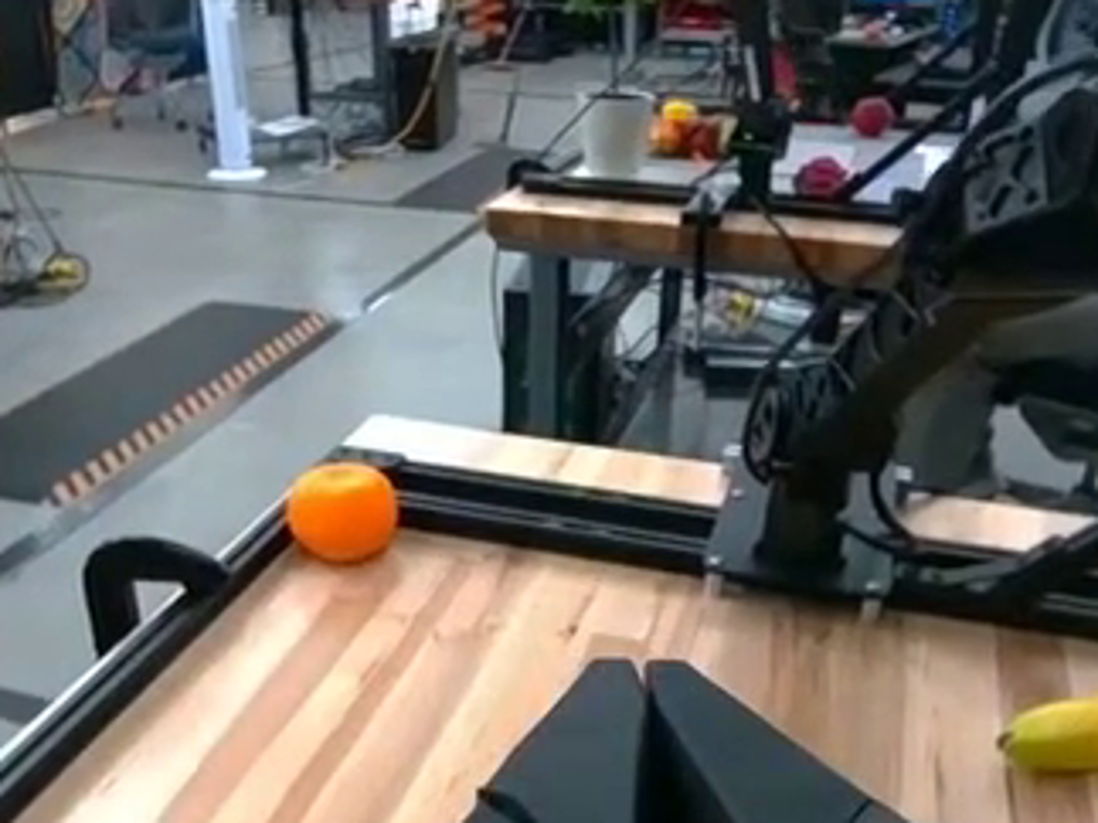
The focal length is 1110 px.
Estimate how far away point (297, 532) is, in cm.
79.3
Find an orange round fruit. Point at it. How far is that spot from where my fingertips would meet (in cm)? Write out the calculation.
Where the fingertips would meet: at (659, 715), depth ≈ 11.0 cm
Orange round fruit: at (341, 498), depth ≈ 78.0 cm
Ahead = object depth - fingertip depth = 78.0 - 11.0 = 67.0 cm
Right of the fingertips ≈ -16.3 cm
Down from the fingertips ≈ -3.6 cm
Total distance = √(ahead² + right² + down²) = √(67.0² + (-16.3)² + (-3.6)²) = 69.0 cm
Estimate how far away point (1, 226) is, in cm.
417.3
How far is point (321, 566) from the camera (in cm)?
79.1
